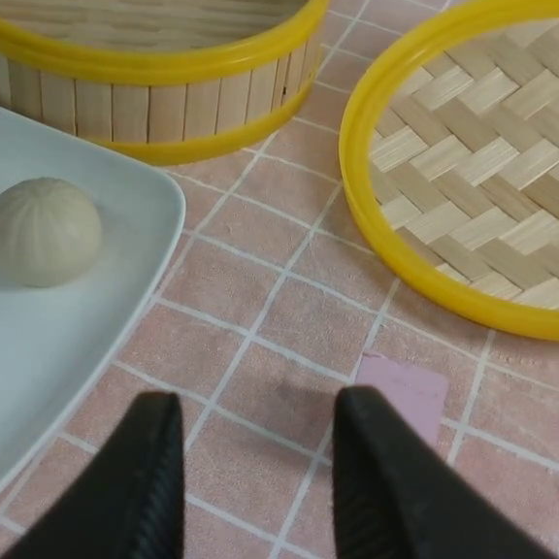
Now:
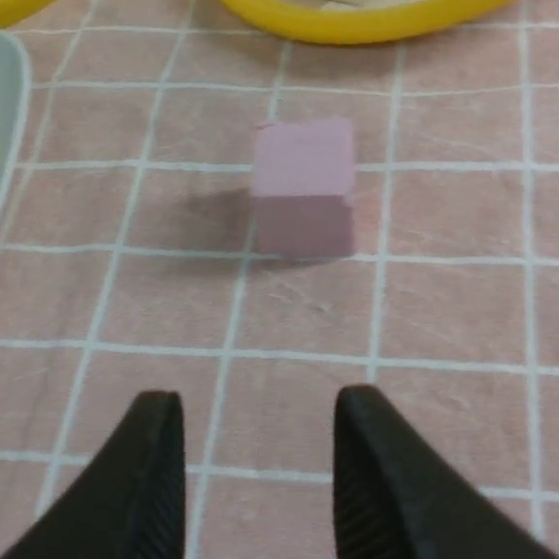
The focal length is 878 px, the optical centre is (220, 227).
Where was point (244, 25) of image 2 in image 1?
[370, 246]
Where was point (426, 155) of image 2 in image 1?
[495, 428]
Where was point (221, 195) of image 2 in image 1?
[310, 392]
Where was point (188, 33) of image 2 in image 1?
[318, 232]
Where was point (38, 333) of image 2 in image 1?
hidden
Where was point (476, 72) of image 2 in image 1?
[557, 369]
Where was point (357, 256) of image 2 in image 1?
hidden
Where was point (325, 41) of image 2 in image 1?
[438, 291]
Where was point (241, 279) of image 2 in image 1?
[308, 478]
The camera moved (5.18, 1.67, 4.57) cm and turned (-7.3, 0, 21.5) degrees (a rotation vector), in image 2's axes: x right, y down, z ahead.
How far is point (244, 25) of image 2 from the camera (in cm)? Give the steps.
Same point in image 1: (370, 246)
Lens distortion: small
With the camera's turn undone = (370, 246) rotated by (7.3, 0, -21.5) degrees = (347, 79)
Parallax in x = 347 − 244 = 103 px
Pixels from centre = 347 − 220 = 127 px
Depth = (focal length × move right − pixels from centre × move ahead) / parallax = (878 × 5.18 − 127 × 4.57) / 103 = (4548.04 − 580.39) / 103 = 3967.65 / 103 = 38.5 cm
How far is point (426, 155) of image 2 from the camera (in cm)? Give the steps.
Same point in image 1: (495, 428)
Lens distortion: small
With the camera's turn undone = (495, 428) rotated by (7.3, 0, -21.5) degrees = (525, 203)
Parallax in x = 525 − 426 = 99 px
Pixels from centre = 525 − 220 = 305 px
Depth = (focal length × move right − pixels from centre × move ahead) / parallax = (878 × 5.18 − 305 × 4.57) / 99 = (4548.04 − 1393.85) / 99 = 3154.19 / 99 = 31.9 cm
